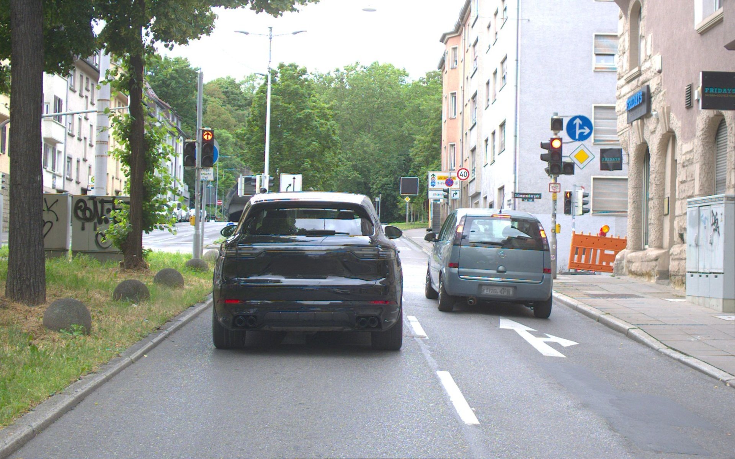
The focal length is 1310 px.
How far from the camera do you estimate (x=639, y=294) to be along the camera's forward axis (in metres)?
23.8

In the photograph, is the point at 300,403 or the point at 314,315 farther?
the point at 314,315

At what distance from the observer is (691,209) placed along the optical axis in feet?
82.7

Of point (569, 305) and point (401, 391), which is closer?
point (401, 391)

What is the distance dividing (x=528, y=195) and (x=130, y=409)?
38808mm

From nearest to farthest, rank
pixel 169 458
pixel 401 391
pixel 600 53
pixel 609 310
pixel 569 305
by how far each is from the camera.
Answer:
pixel 169 458 → pixel 401 391 → pixel 609 310 → pixel 569 305 → pixel 600 53

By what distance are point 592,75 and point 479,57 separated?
23.0 metres

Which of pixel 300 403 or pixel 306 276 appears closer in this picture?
pixel 300 403

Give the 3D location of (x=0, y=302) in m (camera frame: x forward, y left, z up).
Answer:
(14.57, 4.04, -0.86)

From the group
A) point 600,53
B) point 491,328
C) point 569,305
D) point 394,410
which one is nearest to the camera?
point 394,410

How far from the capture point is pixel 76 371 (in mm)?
10684

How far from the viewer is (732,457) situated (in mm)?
8799

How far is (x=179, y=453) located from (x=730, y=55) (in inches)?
677

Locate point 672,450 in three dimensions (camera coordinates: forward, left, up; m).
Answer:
(8.95, -2.10, -1.53)

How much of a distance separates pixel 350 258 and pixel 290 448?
4.67m

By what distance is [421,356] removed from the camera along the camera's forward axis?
13570mm

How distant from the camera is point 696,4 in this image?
993 inches

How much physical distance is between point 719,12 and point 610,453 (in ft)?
55.2

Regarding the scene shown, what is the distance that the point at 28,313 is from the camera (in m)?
14.3

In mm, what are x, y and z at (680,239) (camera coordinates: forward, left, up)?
(26636, -6406, -293)

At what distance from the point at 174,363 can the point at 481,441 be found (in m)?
4.61

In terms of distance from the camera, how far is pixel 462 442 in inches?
340

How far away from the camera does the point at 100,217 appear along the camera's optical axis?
25403 millimetres
